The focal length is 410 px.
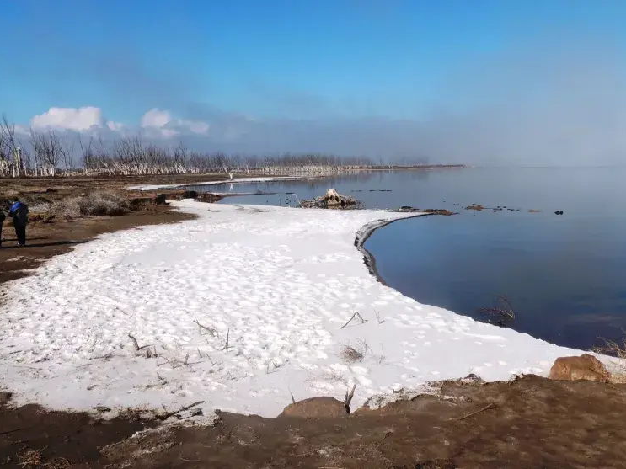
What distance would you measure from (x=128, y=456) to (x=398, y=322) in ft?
19.5

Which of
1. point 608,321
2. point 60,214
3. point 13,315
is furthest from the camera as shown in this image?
point 60,214

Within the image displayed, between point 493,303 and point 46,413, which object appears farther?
point 493,303

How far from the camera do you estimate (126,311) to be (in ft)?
28.3

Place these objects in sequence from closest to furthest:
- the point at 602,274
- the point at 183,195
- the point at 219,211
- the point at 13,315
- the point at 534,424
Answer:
the point at 534,424, the point at 13,315, the point at 602,274, the point at 219,211, the point at 183,195

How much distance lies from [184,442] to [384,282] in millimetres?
9464

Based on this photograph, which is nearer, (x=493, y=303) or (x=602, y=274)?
(x=493, y=303)

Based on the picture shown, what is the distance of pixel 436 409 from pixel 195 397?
9.87 feet

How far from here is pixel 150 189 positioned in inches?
1865

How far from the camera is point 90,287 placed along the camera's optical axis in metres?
10.1

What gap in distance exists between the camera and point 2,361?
20.0 ft

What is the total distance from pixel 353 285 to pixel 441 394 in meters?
5.97

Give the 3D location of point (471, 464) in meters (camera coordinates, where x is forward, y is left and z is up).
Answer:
(3.66, -1.39, -2.02)

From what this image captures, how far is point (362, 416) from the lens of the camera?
4.83 metres

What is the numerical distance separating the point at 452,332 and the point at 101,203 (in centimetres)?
2273

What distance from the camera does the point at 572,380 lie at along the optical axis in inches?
214

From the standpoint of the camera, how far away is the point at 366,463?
3726 millimetres

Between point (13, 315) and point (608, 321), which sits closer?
point (13, 315)

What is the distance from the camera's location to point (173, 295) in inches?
386

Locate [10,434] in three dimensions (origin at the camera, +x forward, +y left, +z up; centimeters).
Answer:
(420, 312, -207)

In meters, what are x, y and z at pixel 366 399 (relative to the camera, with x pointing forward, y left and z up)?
(5.42, -0.70, -2.16)

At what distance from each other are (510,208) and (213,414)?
35.8 metres

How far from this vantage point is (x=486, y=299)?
11868mm
